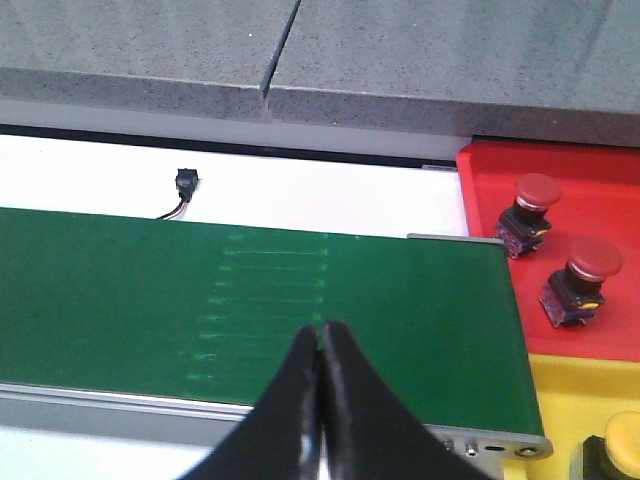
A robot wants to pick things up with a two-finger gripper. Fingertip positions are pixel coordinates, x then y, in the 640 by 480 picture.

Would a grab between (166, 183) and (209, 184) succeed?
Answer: Yes

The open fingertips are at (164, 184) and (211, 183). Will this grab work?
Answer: Yes

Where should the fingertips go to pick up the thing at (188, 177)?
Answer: [[171, 184], [203, 186]]

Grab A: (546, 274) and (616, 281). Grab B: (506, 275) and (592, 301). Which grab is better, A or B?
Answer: A

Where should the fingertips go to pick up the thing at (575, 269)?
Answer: [[545, 260], [619, 298]]

